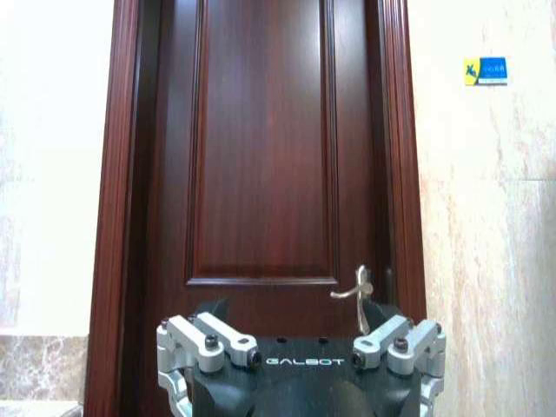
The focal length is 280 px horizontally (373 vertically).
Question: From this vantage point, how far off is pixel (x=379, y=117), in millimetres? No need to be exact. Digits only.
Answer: 825

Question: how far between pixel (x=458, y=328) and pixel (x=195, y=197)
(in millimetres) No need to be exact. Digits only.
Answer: 770

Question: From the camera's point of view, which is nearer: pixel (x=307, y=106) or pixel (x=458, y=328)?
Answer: pixel (x=458, y=328)

